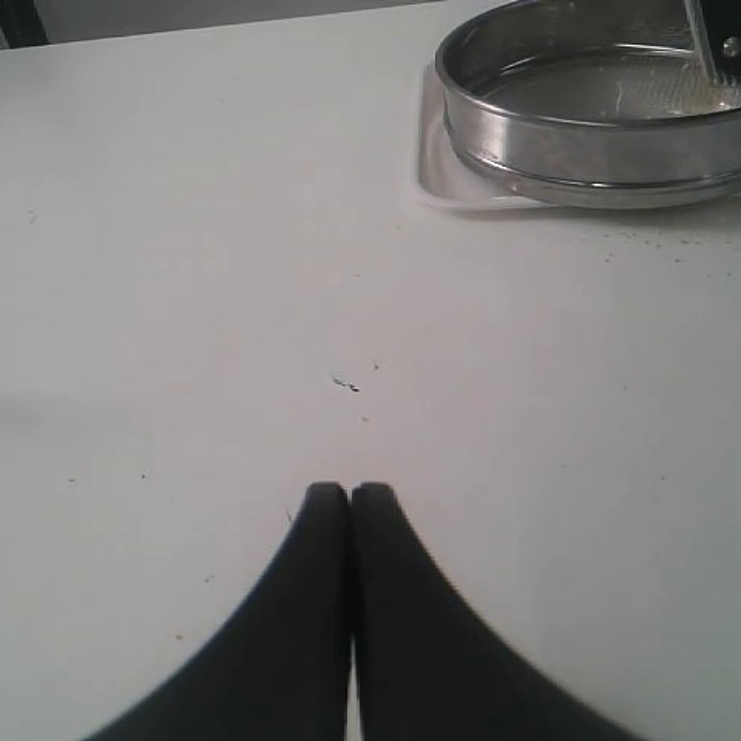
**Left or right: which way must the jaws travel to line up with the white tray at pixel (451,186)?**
right

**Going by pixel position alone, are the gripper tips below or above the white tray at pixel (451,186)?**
below

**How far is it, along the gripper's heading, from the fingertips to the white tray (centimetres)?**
33.3 cm

